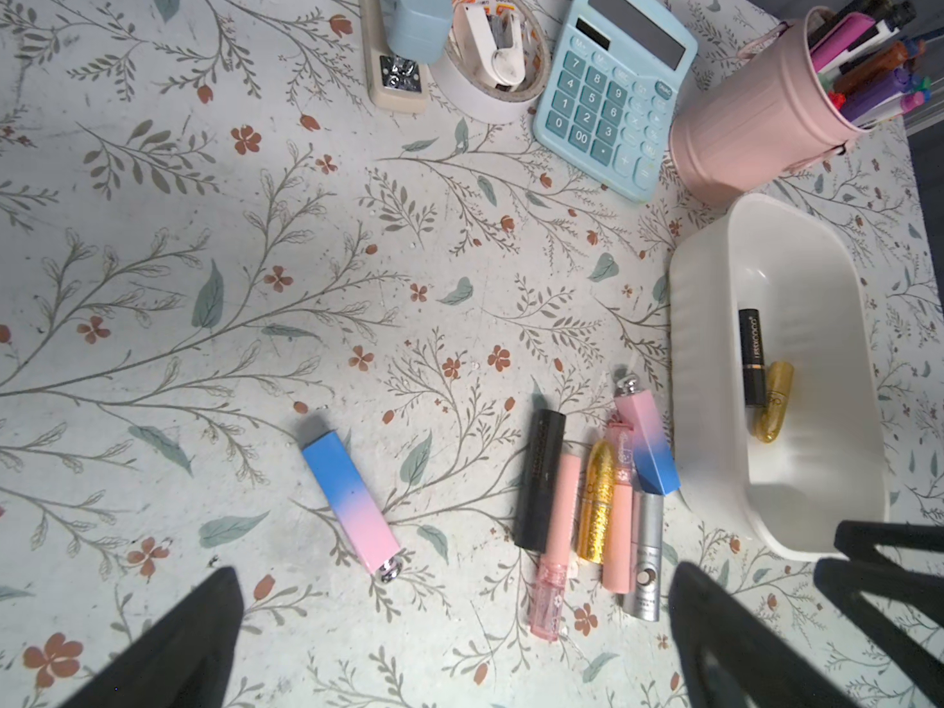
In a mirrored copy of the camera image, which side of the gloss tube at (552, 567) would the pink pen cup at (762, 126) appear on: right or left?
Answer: left
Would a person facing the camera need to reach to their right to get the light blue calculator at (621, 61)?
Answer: no
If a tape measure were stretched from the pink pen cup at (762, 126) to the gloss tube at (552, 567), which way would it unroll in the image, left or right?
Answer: left
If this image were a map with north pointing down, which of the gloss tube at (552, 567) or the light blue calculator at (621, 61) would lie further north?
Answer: the gloss tube
